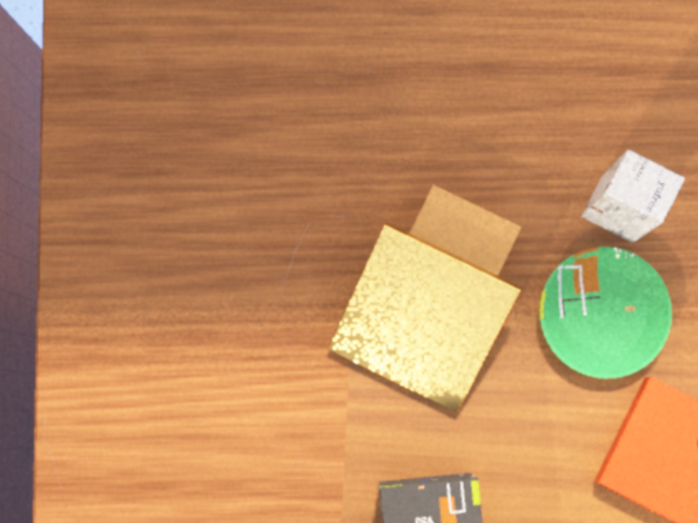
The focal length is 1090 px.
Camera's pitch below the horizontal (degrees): 82°
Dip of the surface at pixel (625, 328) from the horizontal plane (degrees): 0°
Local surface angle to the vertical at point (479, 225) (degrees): 90°
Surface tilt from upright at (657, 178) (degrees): 90°
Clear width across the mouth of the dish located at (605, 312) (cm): 7 centimetres
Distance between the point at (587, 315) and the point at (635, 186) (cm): 9 centimetres
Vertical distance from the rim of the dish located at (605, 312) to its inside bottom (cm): 1 centimetre
